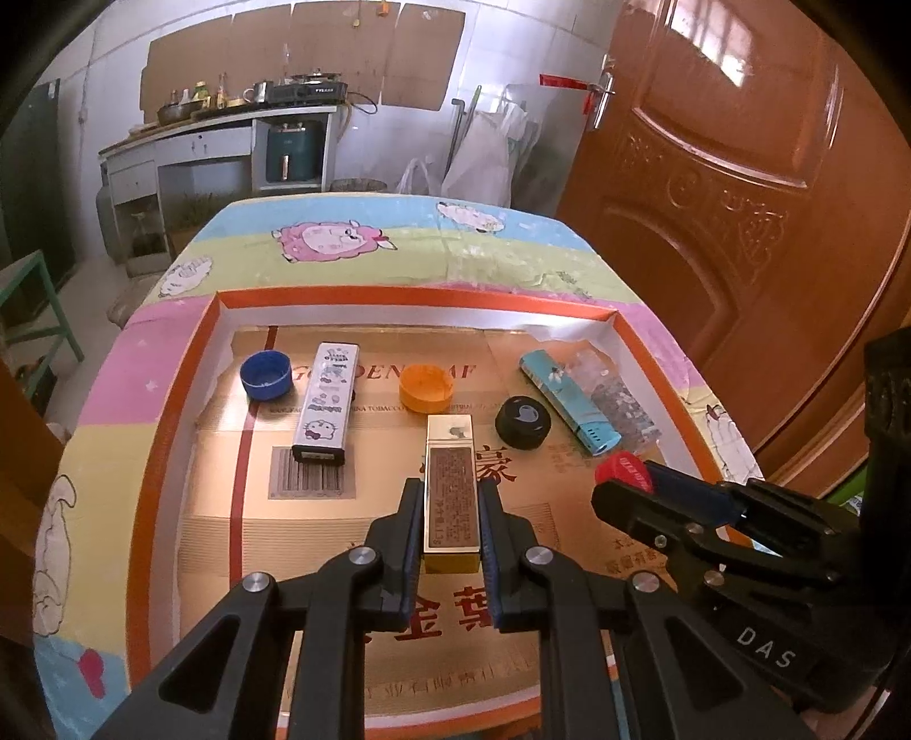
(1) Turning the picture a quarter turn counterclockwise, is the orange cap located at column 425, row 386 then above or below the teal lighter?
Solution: below
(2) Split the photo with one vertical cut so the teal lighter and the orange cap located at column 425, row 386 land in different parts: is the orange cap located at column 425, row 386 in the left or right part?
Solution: left
